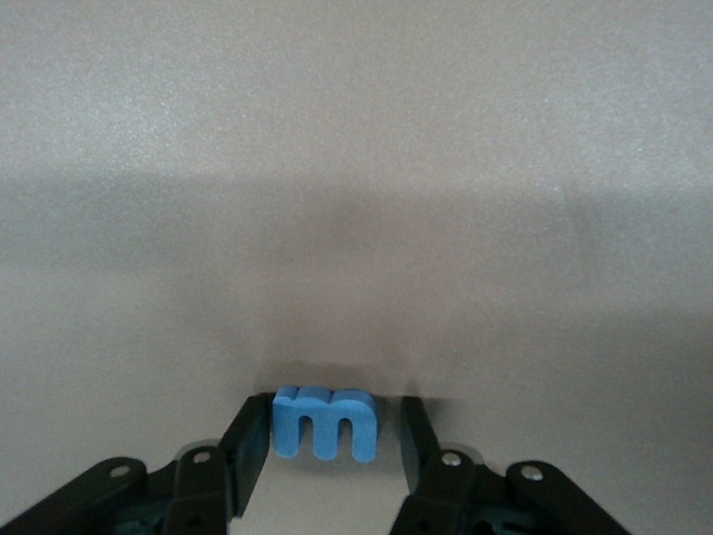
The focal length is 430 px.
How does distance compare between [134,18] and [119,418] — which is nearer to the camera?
[134,18]

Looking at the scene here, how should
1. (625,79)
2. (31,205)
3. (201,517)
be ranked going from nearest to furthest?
(201,517) → (625,79) → (31,205)

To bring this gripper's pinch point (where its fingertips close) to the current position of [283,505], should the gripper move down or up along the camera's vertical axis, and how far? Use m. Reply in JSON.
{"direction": "down", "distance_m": 0.027}

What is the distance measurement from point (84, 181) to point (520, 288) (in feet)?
0.48

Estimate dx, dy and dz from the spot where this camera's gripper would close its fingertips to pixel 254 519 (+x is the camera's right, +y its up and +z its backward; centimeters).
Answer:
(-3.1, -3.4, -0.2)

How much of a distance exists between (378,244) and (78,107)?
10.5cm

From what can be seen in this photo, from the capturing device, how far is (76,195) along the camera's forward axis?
143 mm

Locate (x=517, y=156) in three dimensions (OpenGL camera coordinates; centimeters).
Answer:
(4.8, 3.5, -13.1)

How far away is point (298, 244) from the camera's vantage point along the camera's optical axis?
5.58 inches

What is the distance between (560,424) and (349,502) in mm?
82

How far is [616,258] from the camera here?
0.14m

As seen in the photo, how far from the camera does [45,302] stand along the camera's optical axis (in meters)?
0.15

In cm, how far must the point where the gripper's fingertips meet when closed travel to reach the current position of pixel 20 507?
13.0

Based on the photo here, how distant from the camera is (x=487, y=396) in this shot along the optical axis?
0.15 meters

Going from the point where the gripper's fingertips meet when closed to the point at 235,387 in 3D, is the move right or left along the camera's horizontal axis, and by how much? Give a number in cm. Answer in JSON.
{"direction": "left", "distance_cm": 3.4}

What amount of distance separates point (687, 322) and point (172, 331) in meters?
0.17

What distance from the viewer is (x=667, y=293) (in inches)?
5.39

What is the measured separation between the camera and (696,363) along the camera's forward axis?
14.1 centimetres

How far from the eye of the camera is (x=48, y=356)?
0.16m

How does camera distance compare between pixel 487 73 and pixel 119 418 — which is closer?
pixel 487 73

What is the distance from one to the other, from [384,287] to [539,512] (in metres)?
0.07

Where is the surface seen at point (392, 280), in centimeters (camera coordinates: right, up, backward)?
(1.1, -0.3, -14.2)

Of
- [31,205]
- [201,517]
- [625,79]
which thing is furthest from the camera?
[31,205]

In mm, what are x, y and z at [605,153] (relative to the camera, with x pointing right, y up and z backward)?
(74, 36, -129)

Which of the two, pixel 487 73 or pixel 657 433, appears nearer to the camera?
pixel 487 73

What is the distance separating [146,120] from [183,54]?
0.02 meters

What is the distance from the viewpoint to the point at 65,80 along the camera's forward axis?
0.444 feet
